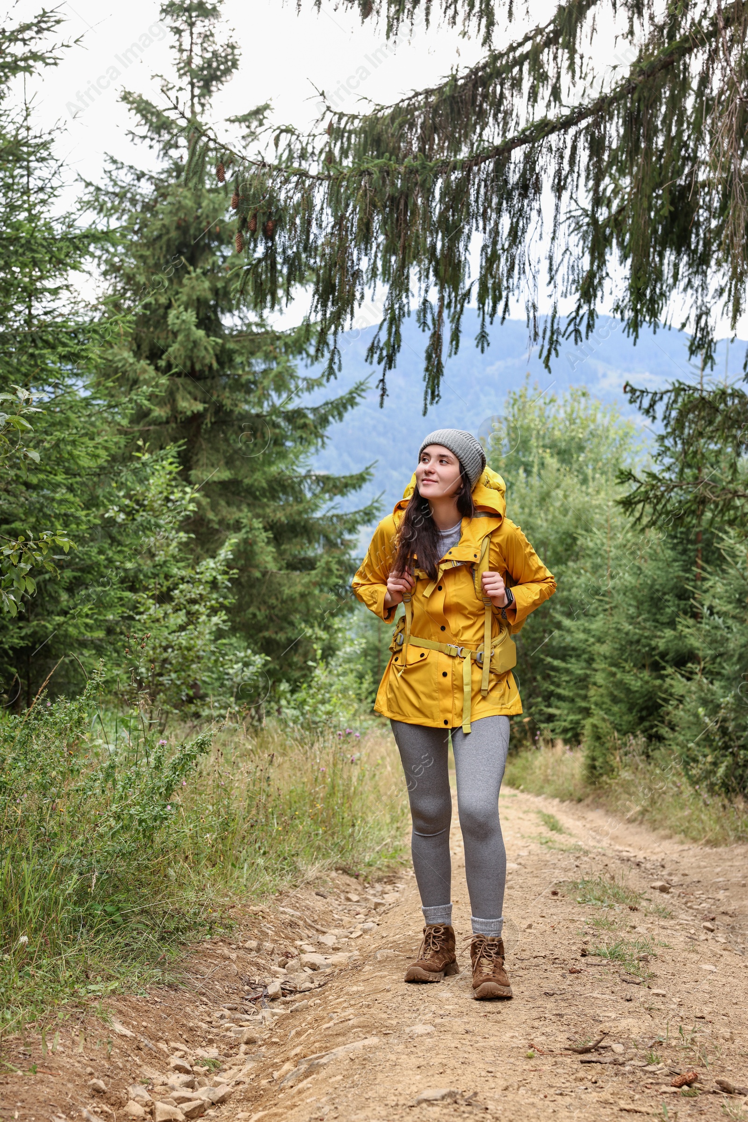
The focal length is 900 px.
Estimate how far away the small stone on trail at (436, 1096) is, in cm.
237.5
